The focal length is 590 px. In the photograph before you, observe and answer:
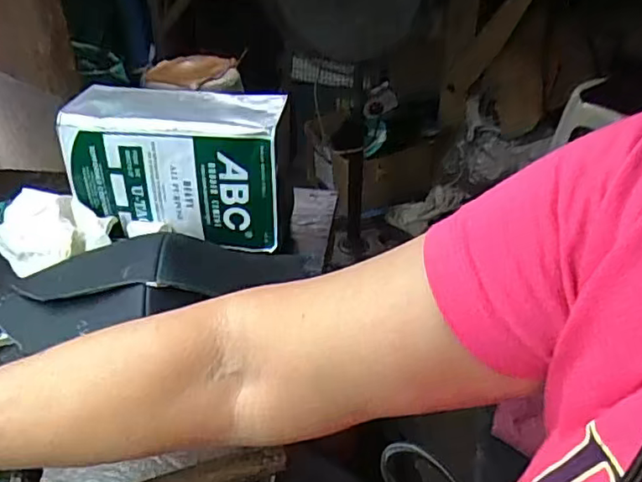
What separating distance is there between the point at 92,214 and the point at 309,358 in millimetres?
407

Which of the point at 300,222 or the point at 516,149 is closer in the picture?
the point at 300,222

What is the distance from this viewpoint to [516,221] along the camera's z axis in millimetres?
253

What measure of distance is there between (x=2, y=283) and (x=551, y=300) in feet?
1.76

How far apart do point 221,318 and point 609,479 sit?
0.657 feet

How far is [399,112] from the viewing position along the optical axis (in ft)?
5.91

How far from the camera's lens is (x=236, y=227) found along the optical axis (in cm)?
63.4

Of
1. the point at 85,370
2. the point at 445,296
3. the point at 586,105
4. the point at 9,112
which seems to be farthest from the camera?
the point at 9,112

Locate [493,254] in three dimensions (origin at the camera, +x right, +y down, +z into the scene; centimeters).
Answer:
(7.5, 0.6, 25.7)

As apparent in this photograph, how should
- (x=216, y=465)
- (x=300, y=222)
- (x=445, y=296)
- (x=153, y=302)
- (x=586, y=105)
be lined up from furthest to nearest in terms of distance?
(x=586, y=105) → (x=300, y=222) → (x=153, y=302) → (x=216, y=465) → (x=445, y=296)

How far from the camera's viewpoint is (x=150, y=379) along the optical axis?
1.032ft

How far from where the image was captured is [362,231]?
6.149ft

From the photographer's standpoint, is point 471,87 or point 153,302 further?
point 471,87

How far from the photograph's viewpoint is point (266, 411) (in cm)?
31.3

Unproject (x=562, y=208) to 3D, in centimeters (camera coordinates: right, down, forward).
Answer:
(9.8, -1.3, 23.9)

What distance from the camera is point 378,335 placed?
0.907 feet

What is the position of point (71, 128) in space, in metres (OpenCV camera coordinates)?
(-0.251, -0.114, 0.585)

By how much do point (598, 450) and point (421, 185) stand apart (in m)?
1.78

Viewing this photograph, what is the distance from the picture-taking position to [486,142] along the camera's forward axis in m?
1.94

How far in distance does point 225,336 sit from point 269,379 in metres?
0.04

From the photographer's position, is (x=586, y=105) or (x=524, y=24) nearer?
(x=586, y=105)

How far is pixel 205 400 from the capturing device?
1.059ft

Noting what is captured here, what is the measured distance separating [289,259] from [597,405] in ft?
1.38
